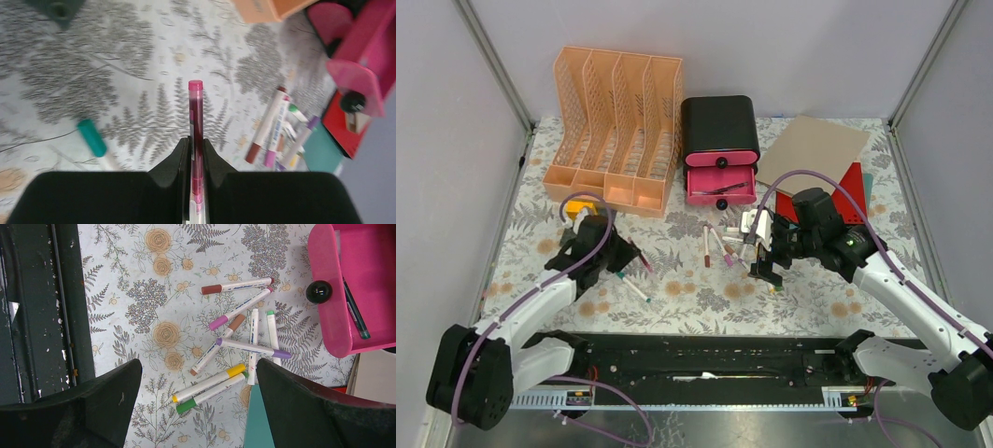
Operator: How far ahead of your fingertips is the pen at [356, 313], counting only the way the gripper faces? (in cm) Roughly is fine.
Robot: About 12 cm
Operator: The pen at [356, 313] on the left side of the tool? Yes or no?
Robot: No
